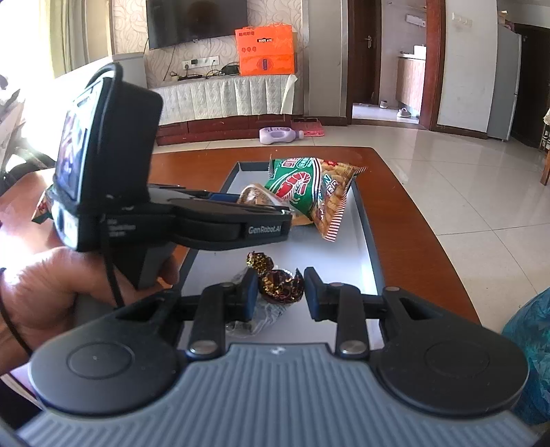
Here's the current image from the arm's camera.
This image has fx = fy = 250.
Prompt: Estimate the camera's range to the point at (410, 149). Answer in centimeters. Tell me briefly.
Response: Seen from the camera, the point at (410, 149) lies at a depth of 182.1cm.

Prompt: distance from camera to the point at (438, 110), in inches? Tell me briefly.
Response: From the lens, the point at (438, 110) is about 85.9in away.

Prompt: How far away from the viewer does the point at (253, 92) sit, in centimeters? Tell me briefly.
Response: In this image, the depth of the point at (253, 92) is roughly 175.9cm.

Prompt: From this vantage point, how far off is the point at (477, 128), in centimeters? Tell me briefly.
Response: The point at (477, 128) appears at a camera distance of 224.7cm.

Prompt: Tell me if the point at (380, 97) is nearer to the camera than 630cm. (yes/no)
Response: Yes

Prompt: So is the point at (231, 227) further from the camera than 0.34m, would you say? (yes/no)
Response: No

